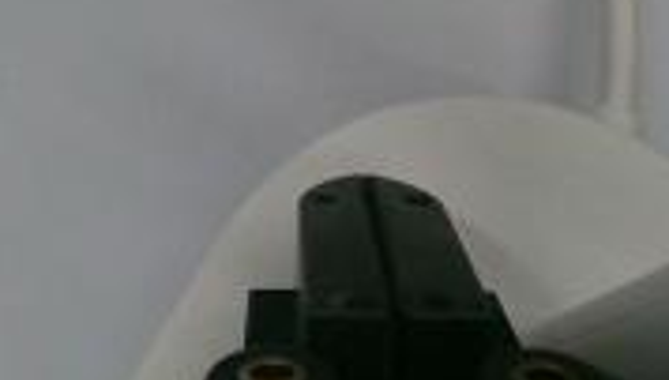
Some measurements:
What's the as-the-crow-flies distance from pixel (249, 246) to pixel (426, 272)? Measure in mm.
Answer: 40 mm
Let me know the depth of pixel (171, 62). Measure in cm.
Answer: 16.2 cm
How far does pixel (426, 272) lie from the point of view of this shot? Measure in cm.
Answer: 8.2 cm
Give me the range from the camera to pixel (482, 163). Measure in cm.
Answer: 13.3 cm
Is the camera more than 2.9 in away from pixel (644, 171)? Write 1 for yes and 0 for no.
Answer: 1
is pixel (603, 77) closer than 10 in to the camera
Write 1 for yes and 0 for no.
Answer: 1
